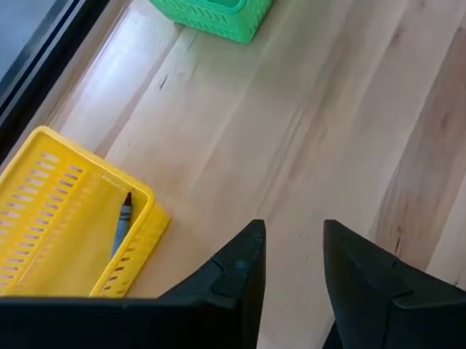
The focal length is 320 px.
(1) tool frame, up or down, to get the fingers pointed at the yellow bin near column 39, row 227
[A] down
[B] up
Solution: A
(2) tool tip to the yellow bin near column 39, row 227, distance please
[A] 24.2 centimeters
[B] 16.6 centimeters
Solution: A
